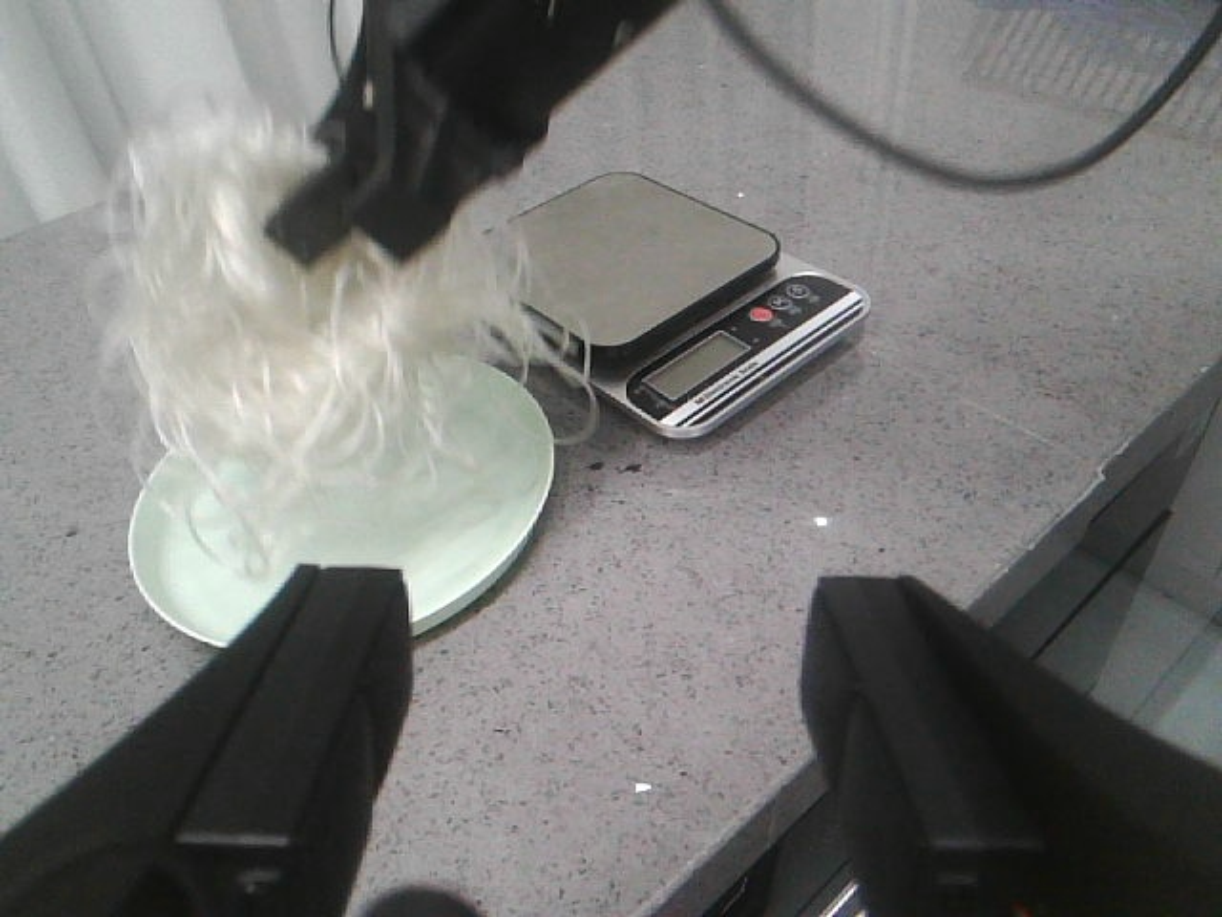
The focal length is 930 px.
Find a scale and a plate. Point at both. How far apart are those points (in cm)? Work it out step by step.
Scale: pixel (684, 304), depth ≈ 46.4 cm
Plate: pixel (451, 526), depth ≈ 38.8 cm
Difference across the image ≈ 14.4 cm
Depth difference = 46.4 - 38.8 = 7.6 cm
Straight-line distance = sqrt(difference across the image^2 + depth difference^2) = sqrt(14.4^2 + 7.6^2) = 16.3 cm
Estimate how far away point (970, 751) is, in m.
0.08
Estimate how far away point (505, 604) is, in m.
0.38
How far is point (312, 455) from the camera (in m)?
0.34
